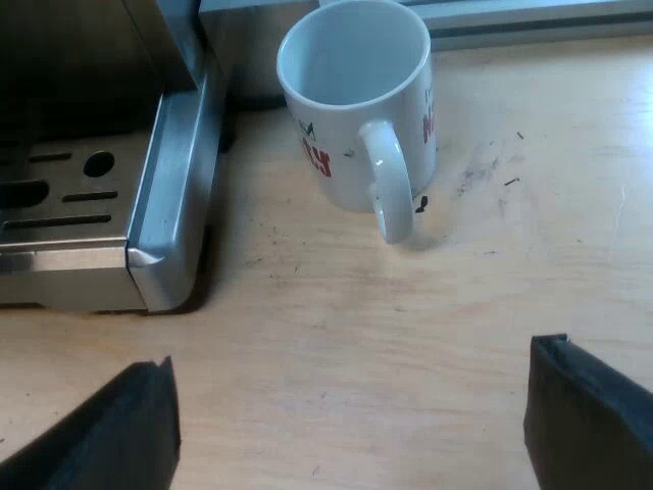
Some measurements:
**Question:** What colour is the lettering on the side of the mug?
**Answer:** The lettering is red.

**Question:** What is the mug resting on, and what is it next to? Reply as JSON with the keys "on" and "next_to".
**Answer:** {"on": "wooden surface", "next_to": "metal machine with a slotted tray"}

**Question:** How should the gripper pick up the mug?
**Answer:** Keep the mug upright and grip it gently by the handle or around its body, without bumping the machine beside it.

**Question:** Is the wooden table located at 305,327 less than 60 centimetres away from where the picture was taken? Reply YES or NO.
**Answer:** YES.

